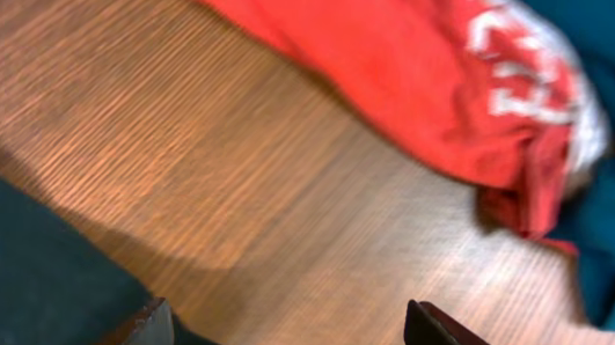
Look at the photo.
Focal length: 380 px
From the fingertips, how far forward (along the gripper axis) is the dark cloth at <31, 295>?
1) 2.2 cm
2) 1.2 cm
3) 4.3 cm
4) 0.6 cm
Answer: 3
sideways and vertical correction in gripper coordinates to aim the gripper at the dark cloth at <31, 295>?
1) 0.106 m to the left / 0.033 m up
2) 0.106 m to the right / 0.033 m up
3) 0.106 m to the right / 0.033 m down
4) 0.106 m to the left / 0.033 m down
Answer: 4
